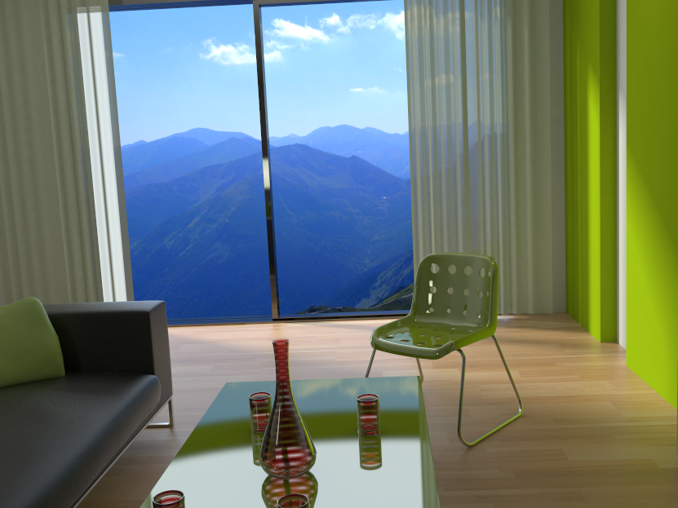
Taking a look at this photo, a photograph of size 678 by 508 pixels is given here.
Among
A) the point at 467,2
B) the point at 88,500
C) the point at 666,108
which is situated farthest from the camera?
the point at 467,2

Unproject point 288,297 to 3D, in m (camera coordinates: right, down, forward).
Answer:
(-0.83, 0.71, 11.88)

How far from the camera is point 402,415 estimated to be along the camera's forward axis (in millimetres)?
2547

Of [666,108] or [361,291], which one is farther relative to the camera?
[361,291]

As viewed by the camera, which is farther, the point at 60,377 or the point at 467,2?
the point at 467,2

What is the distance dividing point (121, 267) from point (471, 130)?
2.80m

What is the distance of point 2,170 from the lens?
17.9 feet

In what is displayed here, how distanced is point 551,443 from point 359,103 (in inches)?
353

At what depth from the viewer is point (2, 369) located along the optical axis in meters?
3.02

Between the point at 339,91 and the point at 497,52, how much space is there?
257 inches

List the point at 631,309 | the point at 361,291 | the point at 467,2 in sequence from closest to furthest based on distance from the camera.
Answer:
1. the point at 631,309
2. the point at 467,2
3. the point at 361,291

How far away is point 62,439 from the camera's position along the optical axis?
8.12 ft

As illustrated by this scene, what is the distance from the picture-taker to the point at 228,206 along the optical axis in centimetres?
1159

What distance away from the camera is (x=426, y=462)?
7.06 ft

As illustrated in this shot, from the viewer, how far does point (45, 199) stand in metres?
5.45

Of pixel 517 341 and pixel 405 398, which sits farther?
pixel 517 341

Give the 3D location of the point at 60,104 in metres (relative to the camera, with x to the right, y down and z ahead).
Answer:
(-2.03, -1.09, 5.35)

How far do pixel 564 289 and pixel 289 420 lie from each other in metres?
3.84

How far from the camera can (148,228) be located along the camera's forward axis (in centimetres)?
1126

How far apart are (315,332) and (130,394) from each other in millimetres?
2377

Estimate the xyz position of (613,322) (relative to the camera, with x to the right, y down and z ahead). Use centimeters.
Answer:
(175, 44, 455)

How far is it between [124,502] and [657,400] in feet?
8.17

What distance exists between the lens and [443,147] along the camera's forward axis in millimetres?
5221
